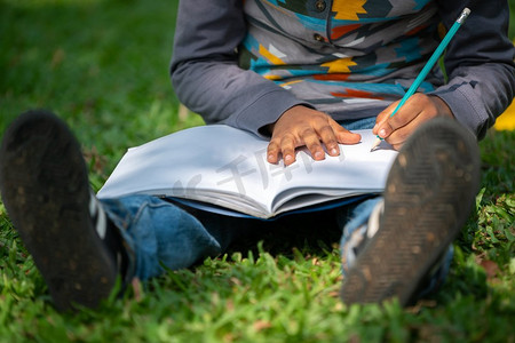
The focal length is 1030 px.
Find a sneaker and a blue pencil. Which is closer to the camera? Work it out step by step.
Sneaker: at (417, 214), depth ≈ 89.1 cm
Blue pencil: at (428, 65), depth ≈ 111.8 cm
Comparison: 89.1 < 111.8
Answer: sneaker
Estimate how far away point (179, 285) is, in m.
1.017
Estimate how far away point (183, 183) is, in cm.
105.7
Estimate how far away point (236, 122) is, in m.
1.179
